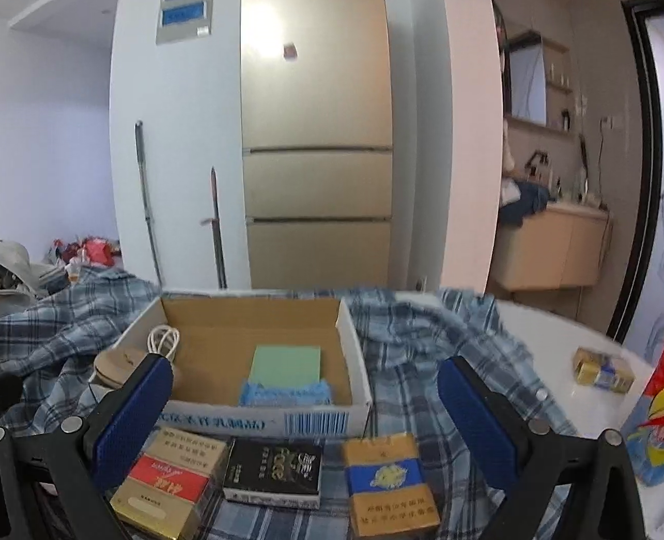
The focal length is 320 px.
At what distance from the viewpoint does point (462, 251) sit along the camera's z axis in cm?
125.2

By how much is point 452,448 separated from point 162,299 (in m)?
0.369

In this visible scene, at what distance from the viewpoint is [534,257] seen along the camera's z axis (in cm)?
125.7

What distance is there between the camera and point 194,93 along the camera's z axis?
134.7cm

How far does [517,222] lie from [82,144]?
368.7cm

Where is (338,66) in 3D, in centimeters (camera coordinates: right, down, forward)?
(3.7, -68.4, 91.9)

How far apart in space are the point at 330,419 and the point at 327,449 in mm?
29

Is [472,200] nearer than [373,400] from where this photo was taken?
No

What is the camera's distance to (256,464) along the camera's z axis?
7.21 inches

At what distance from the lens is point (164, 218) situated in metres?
1.572

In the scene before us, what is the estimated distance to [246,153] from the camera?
3.323 feet

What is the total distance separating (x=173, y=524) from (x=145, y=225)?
1.791m

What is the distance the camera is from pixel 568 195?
1.527 m

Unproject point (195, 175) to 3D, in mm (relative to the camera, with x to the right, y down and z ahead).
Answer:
(-708, -497, 1504)

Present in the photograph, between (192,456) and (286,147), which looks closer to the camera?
(192,456)

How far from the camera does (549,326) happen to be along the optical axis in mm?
399

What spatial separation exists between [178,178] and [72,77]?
2.307 meters

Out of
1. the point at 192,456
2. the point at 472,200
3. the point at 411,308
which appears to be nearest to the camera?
the point at 192,456

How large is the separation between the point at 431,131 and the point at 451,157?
0.258 m

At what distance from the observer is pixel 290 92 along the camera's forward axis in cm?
94.4

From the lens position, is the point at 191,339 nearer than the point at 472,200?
Yes

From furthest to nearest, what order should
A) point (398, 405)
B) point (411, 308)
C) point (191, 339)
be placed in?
1. point (411, 308)
2. point (191, 339)
3. point (398, 405)

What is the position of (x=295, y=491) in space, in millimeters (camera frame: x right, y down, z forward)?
(-20, 141, 166)
